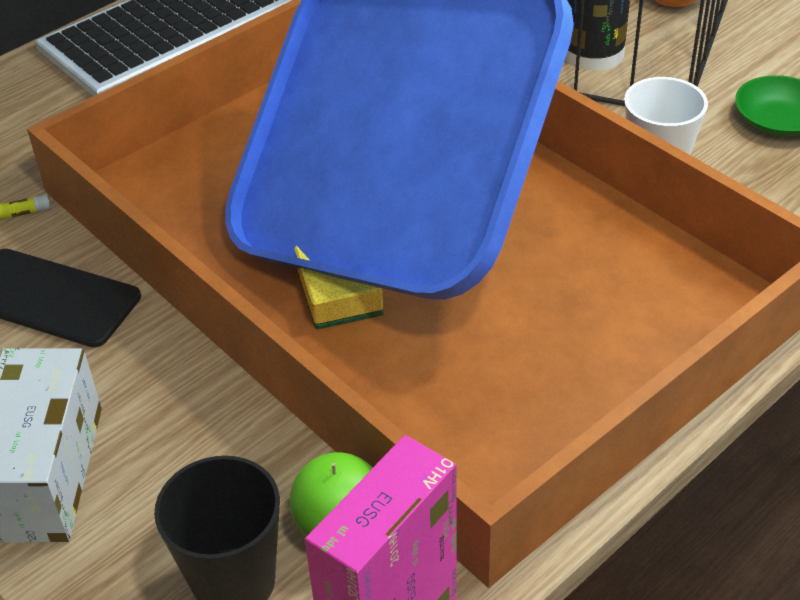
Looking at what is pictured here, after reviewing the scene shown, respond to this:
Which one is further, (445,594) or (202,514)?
(202,514)

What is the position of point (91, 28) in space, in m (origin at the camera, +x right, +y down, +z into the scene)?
(-0.337, -0.297, 1.388)

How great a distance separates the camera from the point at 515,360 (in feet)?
3.40

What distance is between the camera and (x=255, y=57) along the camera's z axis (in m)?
1.29

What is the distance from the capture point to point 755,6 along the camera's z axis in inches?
55.31

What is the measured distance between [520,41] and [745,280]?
0.29 m

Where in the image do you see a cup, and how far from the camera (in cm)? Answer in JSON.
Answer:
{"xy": [222, 523], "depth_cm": 89.8}

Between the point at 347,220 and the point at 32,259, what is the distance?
29.2 cm

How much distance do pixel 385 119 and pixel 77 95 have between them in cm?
41.0

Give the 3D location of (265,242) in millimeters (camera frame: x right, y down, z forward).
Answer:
(-118, -51, 1117)

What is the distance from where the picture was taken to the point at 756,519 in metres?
1.86

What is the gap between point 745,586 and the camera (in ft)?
5.84

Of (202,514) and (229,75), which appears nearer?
(202,514)

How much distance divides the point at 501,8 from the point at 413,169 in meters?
0.15

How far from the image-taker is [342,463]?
2.931ft

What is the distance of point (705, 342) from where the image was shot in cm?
94.6

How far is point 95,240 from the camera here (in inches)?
45.77
